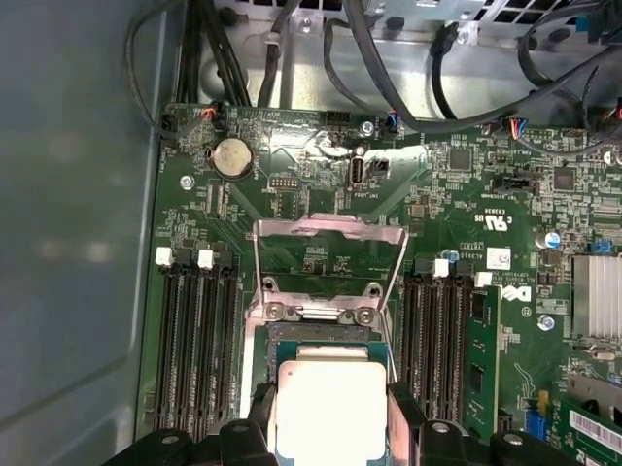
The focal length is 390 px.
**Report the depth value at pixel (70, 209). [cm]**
It's 13.5 cm away.

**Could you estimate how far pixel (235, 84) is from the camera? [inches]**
It's roughly 8.7 in from the lens.

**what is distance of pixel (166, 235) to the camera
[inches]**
Looks like 8.0 in.

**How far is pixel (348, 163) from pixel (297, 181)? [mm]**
That's roughly 29 mm.

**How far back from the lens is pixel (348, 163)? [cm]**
It's roughly 20.8 cm from the lens.

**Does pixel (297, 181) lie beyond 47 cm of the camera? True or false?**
false

